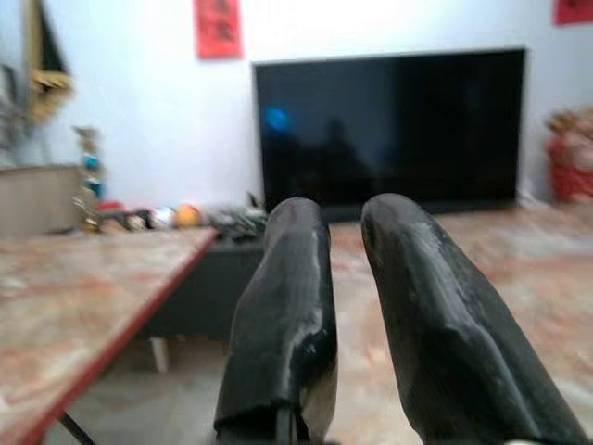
Query: How far is the point at (534, 304) located from the point at (420, 213)? Give it in cm. Leave out the unit.
Result: 45.8
Query: In this picture, how far from the camera is the point at (96, 323)? Give it in cm. Leave out the unit.
Result: 49.0
Query: camera to the point at (359, 385) distance pls
Give it in cm. Leave out the unit.
Result: 33.3
Query: Please give distance of the point at (59, 366) from the point at (579, 293). Give it in cm. Leave out the unit.
Result: 61.2
Query: quick check: the point at (534, 304) or the point at (420, 213) closer to cam?
Result: point at (420, 213)
Query: From this vantage point, how far off is the point at (579, 293)? Give it in cm. Leave out the unit.
Result: 46.9
Query: Tell me the distance between the camera and the point at (351, 363). Give it in cm. Leave out the unit.
Result: 36.4
